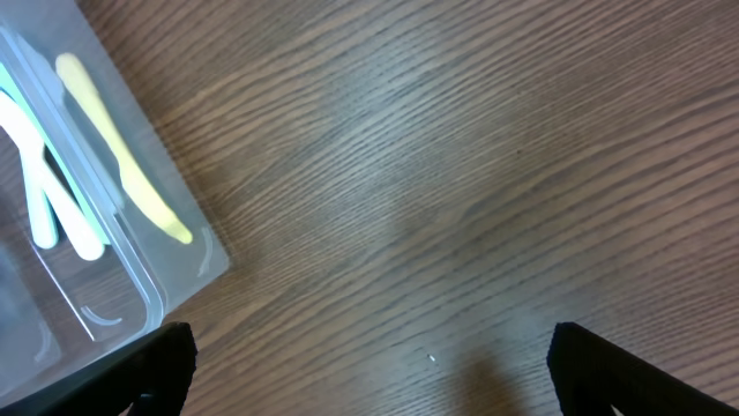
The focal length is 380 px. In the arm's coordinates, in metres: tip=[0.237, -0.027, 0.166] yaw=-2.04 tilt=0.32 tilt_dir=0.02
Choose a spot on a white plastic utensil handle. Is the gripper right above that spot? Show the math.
White plastic utensil handle: pixel (88, 246)
Spot straight below the gripper: (405, 220)
Offset right in the picture: about -0.258 m
Offset up in the picture: about -0.031 m
Picture right, in the arm's axes = (cos(yaw), sin(yaw)) = (cos(-2.04), sin(-2.04)) = (-0.452, -0.892)
Picture up, in the arm's axes = (-sin(yaw), cos(yaw)) = (0.892, -0.452)
Move = offset right * picture right + offset up * picture up = -0.258 * (-0.452, -0.892) + (-0.031) * (0.892, -0.452) = (0.089, 0.244) m
Goal = tip + move = (0.237, -0.027) + (0.089, 0.244) = (0.326, 0.217) m
Length of the move = sqrt(0.089^2 + 0.244^2) = 0.260 m
Lined up (within 0.02 m)? 0.260 >= 0.02, so no
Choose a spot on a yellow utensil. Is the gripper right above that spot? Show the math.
Yellow utensil: pixel (73, 74)
Spot straight below the gripper: (405, 220)
Offset right in the picture: about -0.260 m
Offset up in the picture: about 0.106 m
Picture right, in the arm's axes = (cos(yaw), sin(yaw)) = (cos(-2.04), sin(-2.04)) = (-0.452, -0.892)
Picture up, in the arm's axes = (-sin(yaw), cos(yaw)) = (0.892, -0.452)
Move = offset right * picture right + offset up * picture up = -0.260 * (-0.452, -0.892) + 0.106 * (0.892, -0.452) = (0.212, 0.184) m
Goal = tip + move = (0.237, -0.027) + (0.212, 0.184) = (0.449, 0.157) m
Length of the move = sqrt(0.212^2 + 0.184^2) = 0.281 m
Lined up (within 0.02 m)? 0.281 >= 0.02, so no
